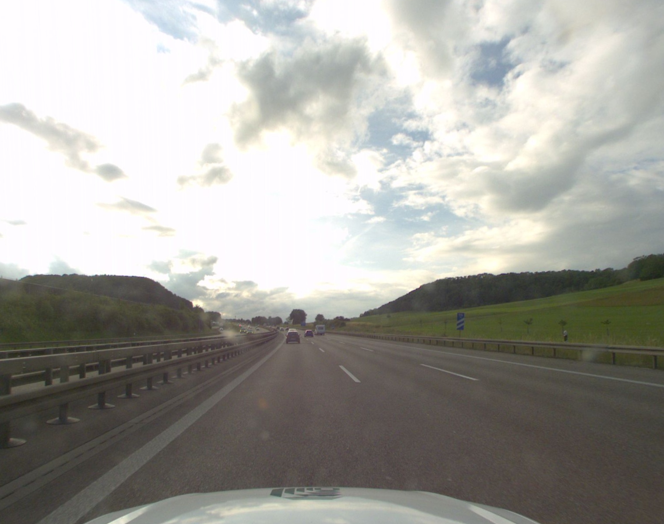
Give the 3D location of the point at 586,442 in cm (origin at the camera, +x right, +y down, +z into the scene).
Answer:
(340, 241, 569)

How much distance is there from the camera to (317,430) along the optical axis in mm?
6327

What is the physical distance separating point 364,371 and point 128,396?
30.7ft

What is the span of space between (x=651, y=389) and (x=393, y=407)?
22.9 feet

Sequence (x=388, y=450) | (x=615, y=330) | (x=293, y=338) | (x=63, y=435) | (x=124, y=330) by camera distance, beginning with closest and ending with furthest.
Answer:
(x=388, y=450)
(x=63, y=435)
(x=293, y=338)
(x=124, y=330)
(x=615, y=330)

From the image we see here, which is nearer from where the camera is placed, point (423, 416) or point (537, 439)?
point (537, 439)

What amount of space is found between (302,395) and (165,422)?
382 cm

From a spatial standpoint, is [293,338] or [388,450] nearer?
[388,450]

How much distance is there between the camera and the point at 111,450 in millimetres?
5070

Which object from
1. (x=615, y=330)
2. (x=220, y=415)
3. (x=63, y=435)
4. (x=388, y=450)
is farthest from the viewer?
(x=615, y=330)

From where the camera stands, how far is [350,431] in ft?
20.7

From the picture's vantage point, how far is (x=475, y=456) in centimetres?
503

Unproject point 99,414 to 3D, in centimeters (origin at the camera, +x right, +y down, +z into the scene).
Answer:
(-443, 282, 737)

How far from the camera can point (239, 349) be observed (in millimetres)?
23522

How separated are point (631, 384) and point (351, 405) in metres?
8.09

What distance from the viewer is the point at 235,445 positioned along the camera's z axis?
543 cm

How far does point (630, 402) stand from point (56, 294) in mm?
69259

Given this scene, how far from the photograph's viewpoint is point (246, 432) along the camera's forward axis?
6.12m

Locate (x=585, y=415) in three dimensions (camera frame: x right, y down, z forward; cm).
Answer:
(440, 267, 746)

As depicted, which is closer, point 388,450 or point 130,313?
point 388,450

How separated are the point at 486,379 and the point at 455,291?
1001 inches

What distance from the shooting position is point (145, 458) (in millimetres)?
4842

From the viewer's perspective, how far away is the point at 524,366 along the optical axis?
17.5 meters
